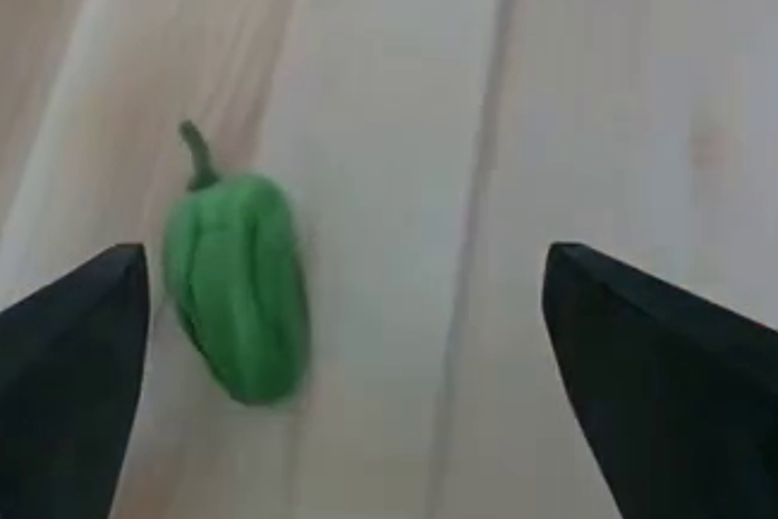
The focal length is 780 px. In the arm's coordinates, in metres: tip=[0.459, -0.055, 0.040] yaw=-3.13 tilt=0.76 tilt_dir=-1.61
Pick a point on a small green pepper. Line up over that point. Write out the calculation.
Small green pepper: at (233, 276)
Where the gripper would land: (322, 332)
Gap right in the picture ≈ -0.016 m
Gap up in the picture ≈ 0.006 m
Picture right, in the arm's axes = (cos(yaw), sin(yaw)) = (cos(-3.13), sin(-3.13)) = (-1.000, -0.012)
Picture up, in the arm's axes = (-sin(yaw), cos(yaw)) = (0.012, -1.000)
Move = gap right × picture right + gap up × picture up = -0.016 × (-1.000, -0.012) + 0.006 × (0.012, -1.000) = (0.016, -0.006) m
Goal = tip + move = (0.459, -0.055) + (0.016, -0.006) = (0.475, -0.061) m
Length of the move = √(0.016² + (-0.006)²) = 0.017 m
Already lined up (within 0.02 m)? 0.017 < 0.02, so yes
